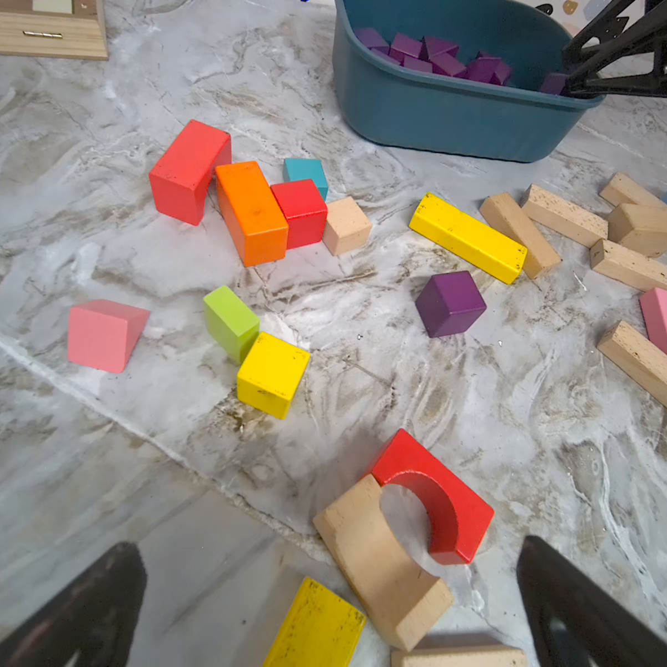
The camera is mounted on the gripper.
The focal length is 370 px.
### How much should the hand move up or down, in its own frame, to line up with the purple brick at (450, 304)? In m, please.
up: 0.006

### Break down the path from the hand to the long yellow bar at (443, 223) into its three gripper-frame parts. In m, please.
right: 0.085, up: 0.037 and forward: 0.231

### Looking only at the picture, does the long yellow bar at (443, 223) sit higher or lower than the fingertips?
higher

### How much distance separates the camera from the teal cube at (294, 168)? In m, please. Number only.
0.280

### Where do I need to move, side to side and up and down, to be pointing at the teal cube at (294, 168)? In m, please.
left: 0.027 and up: 0.073

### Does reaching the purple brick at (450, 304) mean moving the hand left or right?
right

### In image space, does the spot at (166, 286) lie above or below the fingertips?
above

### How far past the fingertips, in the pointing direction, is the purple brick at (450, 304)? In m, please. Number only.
0.154

